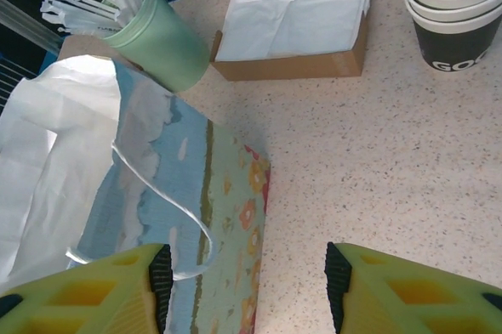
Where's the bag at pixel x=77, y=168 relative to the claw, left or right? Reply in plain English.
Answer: Left, that's it.
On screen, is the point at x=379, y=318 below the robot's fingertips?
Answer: Yes.
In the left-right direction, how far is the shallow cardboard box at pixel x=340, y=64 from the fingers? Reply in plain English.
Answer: 117 mm right, approximately.
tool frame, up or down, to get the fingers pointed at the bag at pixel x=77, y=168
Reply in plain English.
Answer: Shift down.
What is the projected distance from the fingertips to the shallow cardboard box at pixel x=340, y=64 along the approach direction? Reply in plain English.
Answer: 338 mm from the fingertips.
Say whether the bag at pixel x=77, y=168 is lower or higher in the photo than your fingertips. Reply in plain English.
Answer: In the photo, the bag at pixel x=77, y=168 appears higher than the fingertips.
